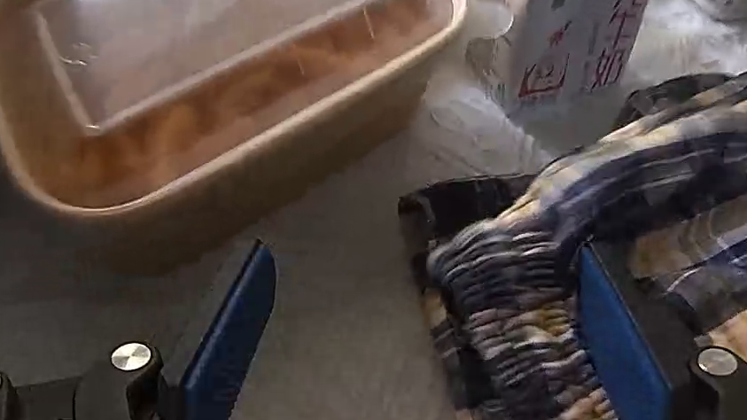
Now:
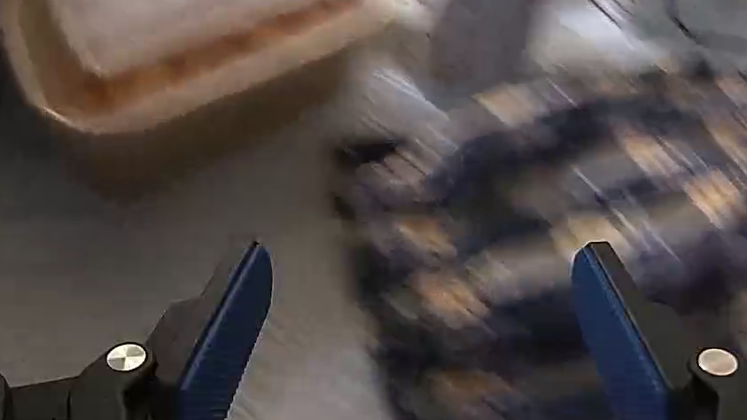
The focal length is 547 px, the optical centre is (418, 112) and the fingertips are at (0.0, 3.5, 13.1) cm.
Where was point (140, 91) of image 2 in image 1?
[158, 147]
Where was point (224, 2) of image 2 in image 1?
[258, 19]
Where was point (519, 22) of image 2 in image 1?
[616, 21]
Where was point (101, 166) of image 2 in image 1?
[119, 236]
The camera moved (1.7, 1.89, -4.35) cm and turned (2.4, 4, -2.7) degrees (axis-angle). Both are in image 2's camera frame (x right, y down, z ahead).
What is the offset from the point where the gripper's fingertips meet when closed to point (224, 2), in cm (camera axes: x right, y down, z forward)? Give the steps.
In image 1: (258, 19)
Lens distortion: too large to triangulate
Depth by eye ~ 20.4 cm
Right of the camera ~ -7.7 cm
Down from the camera ~ -4.4 cm
Offset = (right, down, depth) - fingertips = (-7.7, -4.4, 20.4) - (0.0, 3.5, 13.1) = (-7.7, -7.9, 7.3) cm
Between the fingers? no
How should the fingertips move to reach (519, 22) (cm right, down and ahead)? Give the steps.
In image 1: (616, 21)
Lens distortion: too large to triangulate
Depth by eye ~ 26.1 cm
Right of the camera = (x - centre x) * depth / focal length = (519 - 418) * 26.1 / 547 = 4.8 cm
Down from the camera = (y - centre y) * depth / focal length = (22 - 112) * 26.1 / 547 = -4.3 cm
Offset = (right, down, depth) - fingertips = (4.8, -4.3, 26.1) - (0.0, 3.5, 13.1) = (4.8, -7.8, 13.0) cm
Between the fingers? no
